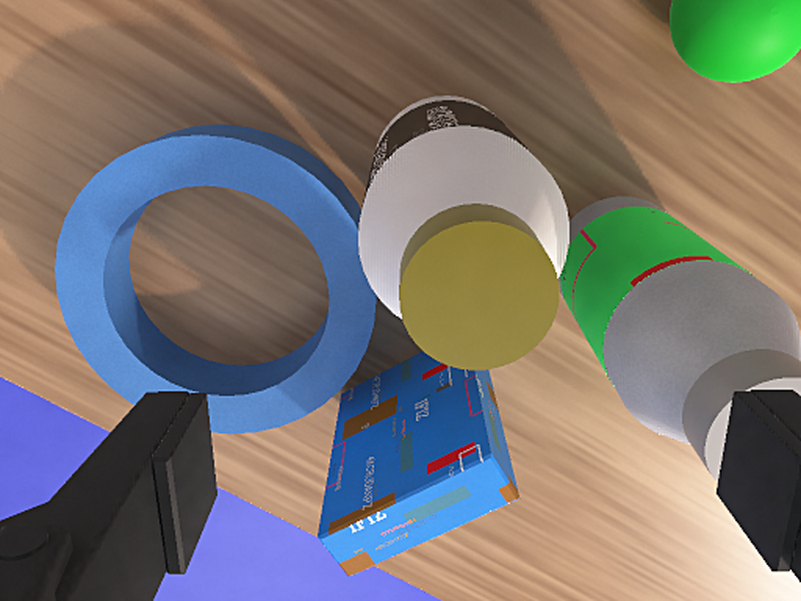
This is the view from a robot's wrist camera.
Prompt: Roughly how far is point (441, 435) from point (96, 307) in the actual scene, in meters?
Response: 0.12 metres

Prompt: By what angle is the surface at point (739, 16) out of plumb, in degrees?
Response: 65 deg

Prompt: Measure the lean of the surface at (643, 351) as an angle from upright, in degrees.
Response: 24 deg

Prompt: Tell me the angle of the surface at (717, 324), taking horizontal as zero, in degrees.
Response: 66 deg

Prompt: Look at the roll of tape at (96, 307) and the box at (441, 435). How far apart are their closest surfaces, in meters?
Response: 0.01 metres

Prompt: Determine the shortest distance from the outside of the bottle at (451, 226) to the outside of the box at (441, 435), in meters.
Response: 0.04 metres

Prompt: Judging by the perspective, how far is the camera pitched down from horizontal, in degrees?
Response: 68 deg

